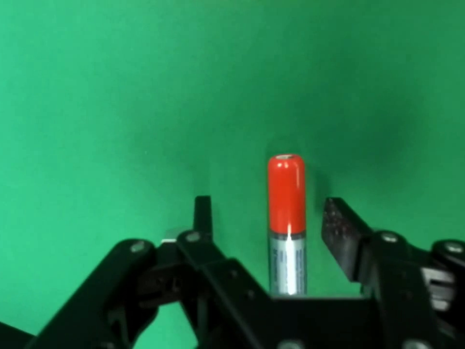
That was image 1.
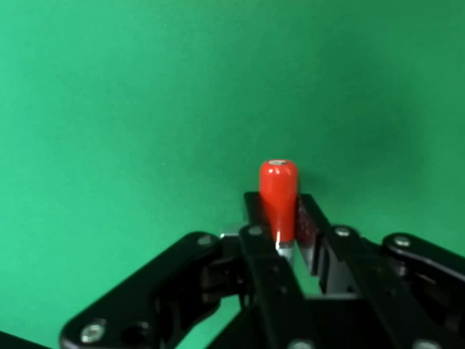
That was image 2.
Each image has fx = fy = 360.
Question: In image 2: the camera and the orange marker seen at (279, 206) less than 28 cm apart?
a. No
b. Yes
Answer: b

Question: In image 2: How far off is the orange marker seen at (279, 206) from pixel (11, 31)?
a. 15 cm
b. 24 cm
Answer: a

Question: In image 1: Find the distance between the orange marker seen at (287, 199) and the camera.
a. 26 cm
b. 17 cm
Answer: b

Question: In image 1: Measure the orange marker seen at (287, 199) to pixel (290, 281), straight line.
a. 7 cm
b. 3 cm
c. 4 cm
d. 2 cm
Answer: c

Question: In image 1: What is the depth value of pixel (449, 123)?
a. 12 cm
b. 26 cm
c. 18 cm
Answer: c

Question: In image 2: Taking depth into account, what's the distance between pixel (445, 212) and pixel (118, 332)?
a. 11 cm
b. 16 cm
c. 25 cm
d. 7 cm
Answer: b

